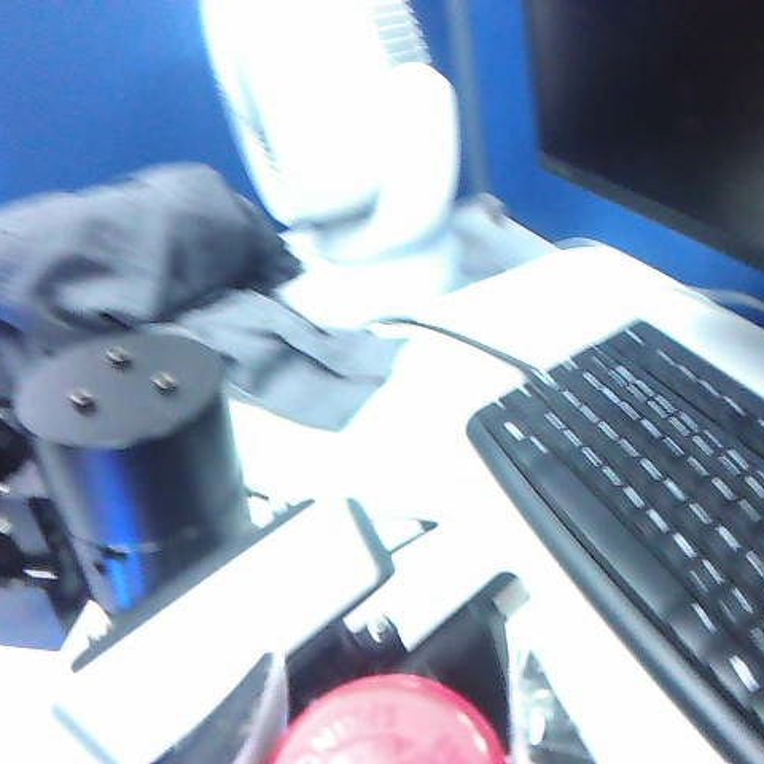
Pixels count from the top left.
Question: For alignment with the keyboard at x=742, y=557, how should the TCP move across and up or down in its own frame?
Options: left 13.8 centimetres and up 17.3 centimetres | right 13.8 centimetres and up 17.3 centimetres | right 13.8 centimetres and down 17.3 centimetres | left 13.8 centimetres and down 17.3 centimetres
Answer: right 13.8 centimetres and down 17.3 centimetres

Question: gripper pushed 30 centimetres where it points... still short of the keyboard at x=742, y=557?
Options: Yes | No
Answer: No

